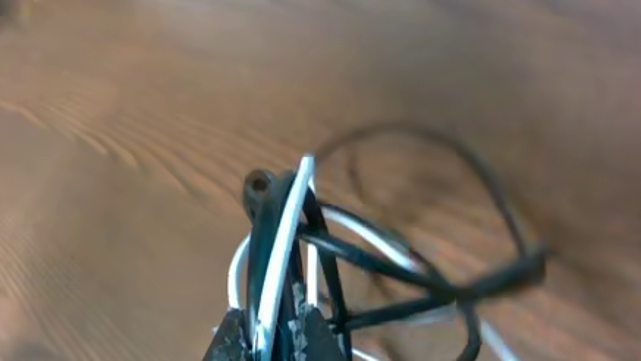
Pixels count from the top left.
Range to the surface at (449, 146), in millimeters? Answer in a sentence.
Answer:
Measured from the camera, the surface at (449, 146) is 344 millimeters away.
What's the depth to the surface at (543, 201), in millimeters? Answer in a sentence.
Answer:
The surface at (543, 201) has a depth from the camera of 302 millimeters.
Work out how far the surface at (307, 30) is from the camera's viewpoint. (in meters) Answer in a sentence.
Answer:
From the lens, the surface at (307, 30) is about 0.460 meters away.
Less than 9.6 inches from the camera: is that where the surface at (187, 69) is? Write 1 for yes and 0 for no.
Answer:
0
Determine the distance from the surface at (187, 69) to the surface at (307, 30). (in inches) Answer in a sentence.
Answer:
The distance separating the surface at (187, 69) and the surface at (307, 30) is roughly 5.7 inches.
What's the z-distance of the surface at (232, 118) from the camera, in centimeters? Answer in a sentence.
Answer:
From the viewpoint of this photo, the surface at (232, 118) is 44.7 centimeters away.
